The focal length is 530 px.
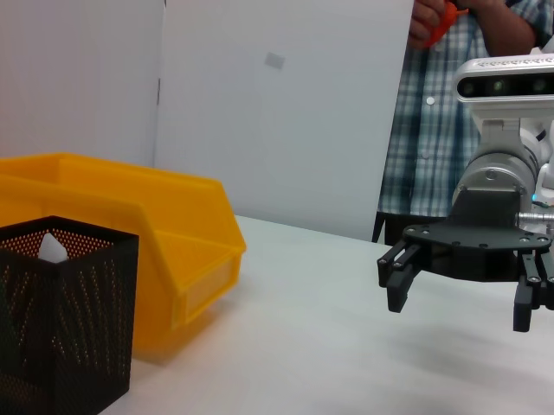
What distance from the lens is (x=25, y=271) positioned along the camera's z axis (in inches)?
10.69

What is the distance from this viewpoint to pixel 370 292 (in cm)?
59.1

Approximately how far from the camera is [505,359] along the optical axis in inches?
18.55

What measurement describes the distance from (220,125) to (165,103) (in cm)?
10.0

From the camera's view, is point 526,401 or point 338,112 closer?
point 526,401

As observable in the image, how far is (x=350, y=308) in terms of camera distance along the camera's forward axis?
54.1 centimetres

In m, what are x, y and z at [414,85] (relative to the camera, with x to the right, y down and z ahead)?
(0.292, -0.254, 1.081)

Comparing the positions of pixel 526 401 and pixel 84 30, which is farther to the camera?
pixel 84 30

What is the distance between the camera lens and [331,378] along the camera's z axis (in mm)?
400

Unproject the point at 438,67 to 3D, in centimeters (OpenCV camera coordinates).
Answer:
(33.0, -28.1, 105.0)

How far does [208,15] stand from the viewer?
2.760 ft

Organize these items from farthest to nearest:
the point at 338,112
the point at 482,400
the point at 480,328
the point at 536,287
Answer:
1. the point at 338,112
2. the point at 480,328
3. the point at 482,400
4. the point at 536,287

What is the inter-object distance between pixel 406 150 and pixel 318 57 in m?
0.380

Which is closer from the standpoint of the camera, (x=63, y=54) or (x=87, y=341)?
(x=87, y=341)

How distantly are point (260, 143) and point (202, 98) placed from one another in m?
0.122

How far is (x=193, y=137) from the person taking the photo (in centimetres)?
89.3

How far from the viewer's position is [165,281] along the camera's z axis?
1.217 feet

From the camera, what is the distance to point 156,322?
384 millimetres

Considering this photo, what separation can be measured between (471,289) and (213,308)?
0.334 metres

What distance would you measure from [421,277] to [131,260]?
1.463 ft

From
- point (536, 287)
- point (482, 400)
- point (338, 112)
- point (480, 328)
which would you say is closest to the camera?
point (536, 287)

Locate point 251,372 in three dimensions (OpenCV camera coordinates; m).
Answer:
(-0.015, 0.121, 0.394)

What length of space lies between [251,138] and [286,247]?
0.233 meters
